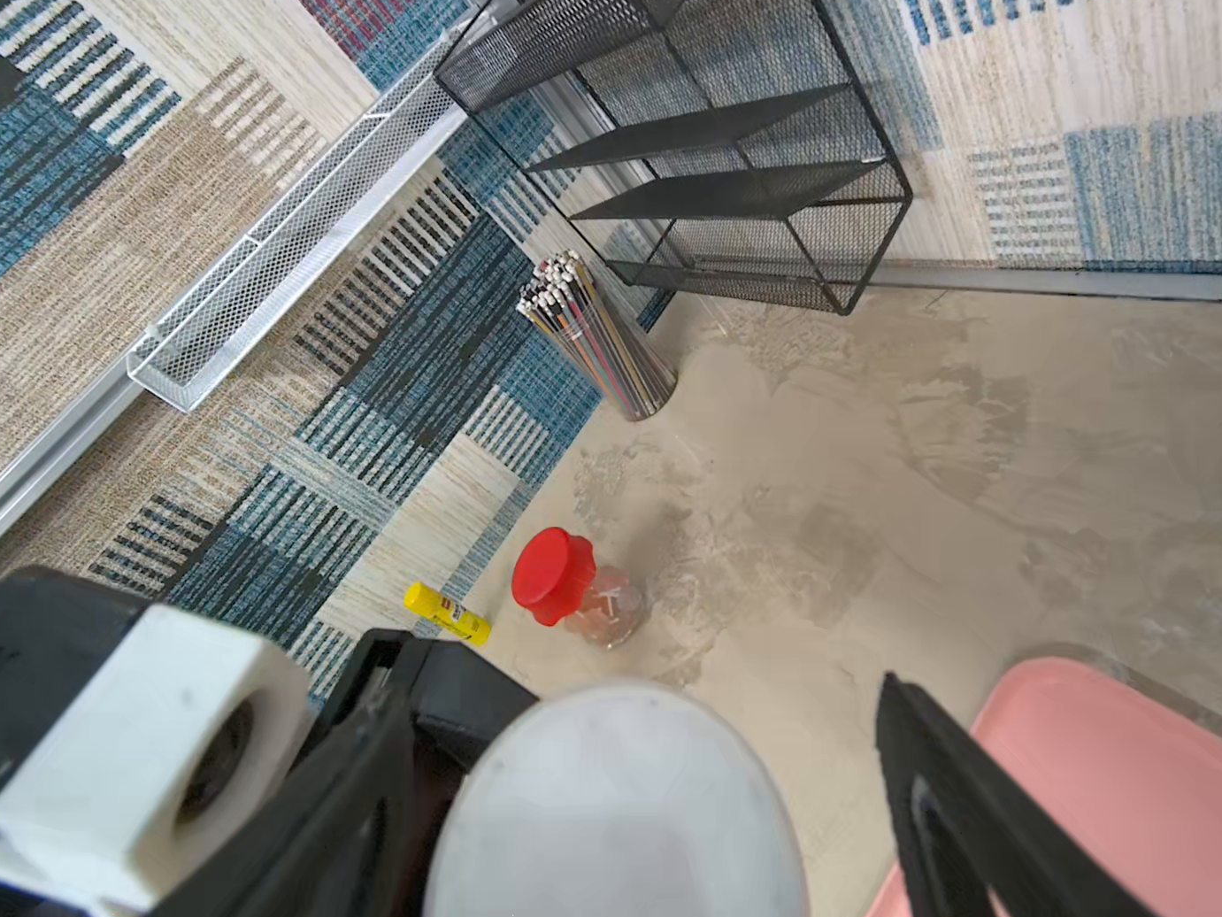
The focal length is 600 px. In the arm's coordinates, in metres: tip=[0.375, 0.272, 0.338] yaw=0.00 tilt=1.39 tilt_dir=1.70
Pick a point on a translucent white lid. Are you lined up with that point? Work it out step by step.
Translucent white lid: at (616, 808)
Where the gripper would land, going straight down: (651, 726)
Gap right in the picture ≈ -0.003 m
Gap up in the picture ≈ -0.012 m
Picture right, in the arm's axes = (cos(yaw), sin(yaw)) = (cos(0.00), sin(0.00)) = (1.000, 0.000)
Picture up, in the arm's axes = (-sin(yaw), cos(yaw)) = (0.000, 1.000)
Move = gap right · picture right + gap up · picture up = -0.003 · (1.000, 0.000) + (-0.012) · (0.000, 1.000) = (-0.003, -0.012) m
Target = tip + move = (0.375, 0.272) + (-0.003, -0.012) = (0.372, 0.260) m
Distance to move = √((-0.003)² + (-0.012)²) = 0.012 m
Lined up (within 0.02 m)? 0.012 < 0.02, so yes
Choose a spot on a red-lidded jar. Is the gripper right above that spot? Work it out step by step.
Red-lidded jar: at (553, 580)
Where the gripper would land, going straight down: (651, 726)
Gap right in the picture ≈ -0.240 m
Gap up in the picture ≈ 0.232 m
Picture right, in the arm's axes = (cos(yaw), sin(yaw)) = (cos(0.00), sin(0.00)) = (1.000, 0.000)
Picture up, in the arm's axes = (-sin(yaw), cos(yaw)) = (0.000, 1.000)
Move = gap right · picture right + gap up · picture up = -0.240 · (1.000, 0.000) + 0.232 · (0.000, 1.000) = (-0.240, 0.232) m
Target = tip + move = (0.375, 0.272) + (-0.240, 0.232) = (0.135, 0.504) m
Distance to move = √((-0.240)² + 0.232²) = 0.334 m
Lined up (within 0.02 m)? 0.334 ≥ 0.02, so no
